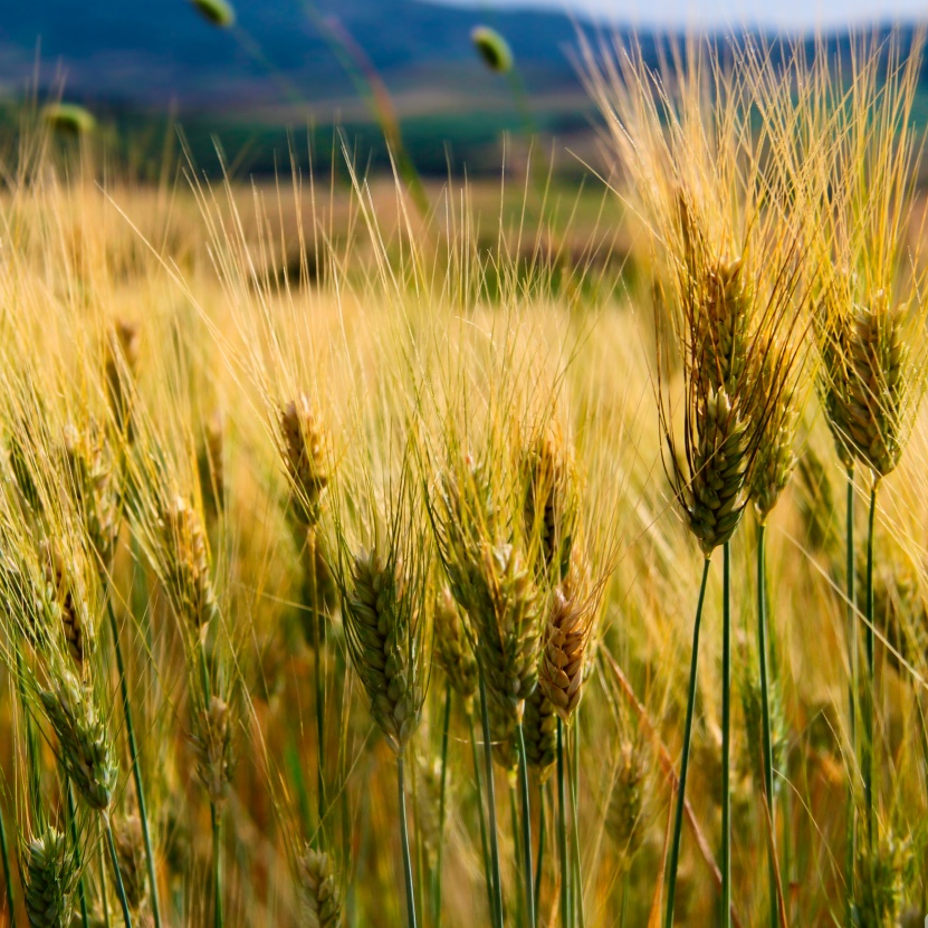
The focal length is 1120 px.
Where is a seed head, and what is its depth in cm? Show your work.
Position in the image: (388, 639)
Endpoints: (378, 548), (399, 749)
Span in the image = √((399 − 378)² + (749 − 548)²) = 202 px
True span ≈ 6.1 cm
Distance from the camera = focal length × true span / span in the image = 1120 × 6.1 / 202 = 33.8 cm
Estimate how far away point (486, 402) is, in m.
0.344
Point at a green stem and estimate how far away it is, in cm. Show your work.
Position in the image: (852, 686)
Endpoints: (852, 467), (855, 881)
Span in the image = √((855 − 852)² + (881 − 467)²) = 414 px
True span ≈ 13.8 cm
Distance from the camera = focal length × true span / span in the image = 1120 × 13.8 / 414 = 37.3 cm
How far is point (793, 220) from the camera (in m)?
0.337
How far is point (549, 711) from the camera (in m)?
0.332
